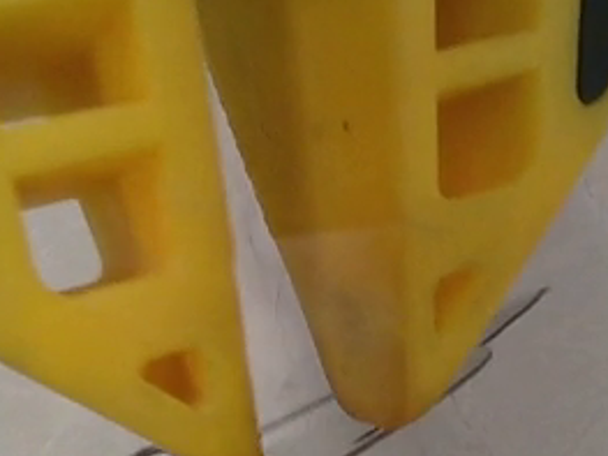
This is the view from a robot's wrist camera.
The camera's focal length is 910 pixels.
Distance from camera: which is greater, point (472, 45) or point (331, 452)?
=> Point (331, 452)
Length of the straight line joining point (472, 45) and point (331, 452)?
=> 0.226 m
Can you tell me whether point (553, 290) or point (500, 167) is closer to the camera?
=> Point (500, 167)
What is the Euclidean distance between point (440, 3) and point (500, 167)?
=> 0.016 m
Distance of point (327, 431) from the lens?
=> 0.288 m
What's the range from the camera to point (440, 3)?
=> 0.085 m
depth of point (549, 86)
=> 0.082 m
